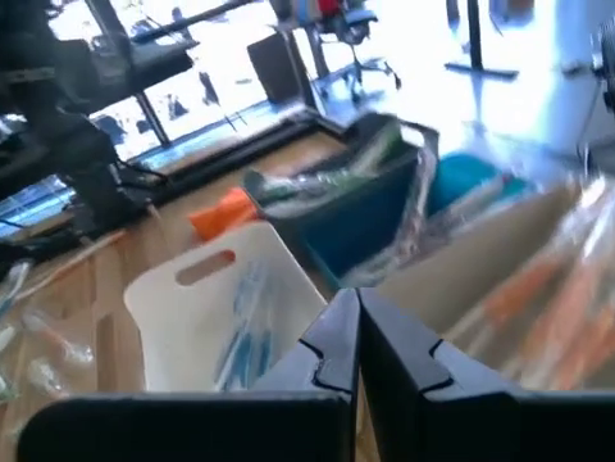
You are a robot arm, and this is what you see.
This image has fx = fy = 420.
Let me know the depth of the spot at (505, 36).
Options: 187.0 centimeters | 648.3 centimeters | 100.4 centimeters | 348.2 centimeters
348.2 centimeters
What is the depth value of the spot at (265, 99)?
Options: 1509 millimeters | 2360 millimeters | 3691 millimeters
3691 millimeters
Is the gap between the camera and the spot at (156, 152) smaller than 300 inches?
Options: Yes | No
Yes
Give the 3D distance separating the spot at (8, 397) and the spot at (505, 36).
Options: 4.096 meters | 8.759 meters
4.096 meters
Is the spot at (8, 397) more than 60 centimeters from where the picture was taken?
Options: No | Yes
No
